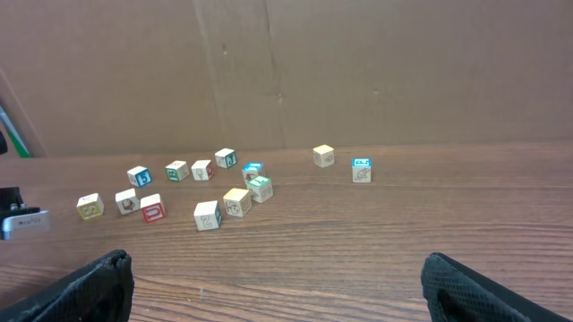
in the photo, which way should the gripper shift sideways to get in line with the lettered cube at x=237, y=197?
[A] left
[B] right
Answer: [A] left
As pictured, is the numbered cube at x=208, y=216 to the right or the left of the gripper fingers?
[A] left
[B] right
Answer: [A] left
